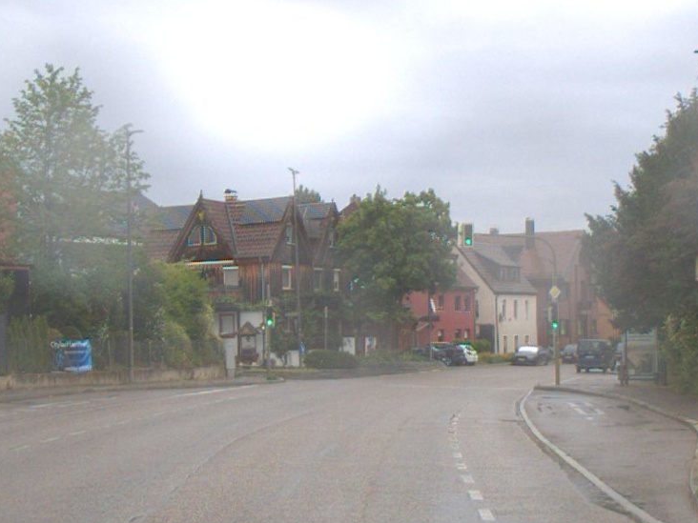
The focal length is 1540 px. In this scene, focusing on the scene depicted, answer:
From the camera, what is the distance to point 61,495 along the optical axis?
16.0 m

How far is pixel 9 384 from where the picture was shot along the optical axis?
43.8 meters

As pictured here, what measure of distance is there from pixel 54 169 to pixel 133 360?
6.95 metres

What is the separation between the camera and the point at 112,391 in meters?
47.3

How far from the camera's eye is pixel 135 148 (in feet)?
175

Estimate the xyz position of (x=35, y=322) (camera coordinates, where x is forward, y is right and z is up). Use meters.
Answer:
(47.09, -9.57, -1.80)

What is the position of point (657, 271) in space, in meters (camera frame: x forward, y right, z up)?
(38.54, 7.73, -0.22)

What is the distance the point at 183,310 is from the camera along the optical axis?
2526 inches

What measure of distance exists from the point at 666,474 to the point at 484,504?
12.1 ft

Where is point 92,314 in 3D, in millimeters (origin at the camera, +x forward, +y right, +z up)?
(52473, -8718, -1725)

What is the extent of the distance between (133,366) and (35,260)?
4.97m

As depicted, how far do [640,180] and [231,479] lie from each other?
3463 centimetres

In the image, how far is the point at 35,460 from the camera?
67.7 feet

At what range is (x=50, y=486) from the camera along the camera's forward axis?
16874 mm

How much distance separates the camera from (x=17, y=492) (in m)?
16.2

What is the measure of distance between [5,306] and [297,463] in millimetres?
24913

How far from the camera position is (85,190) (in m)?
54.7

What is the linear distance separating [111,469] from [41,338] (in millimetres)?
28423
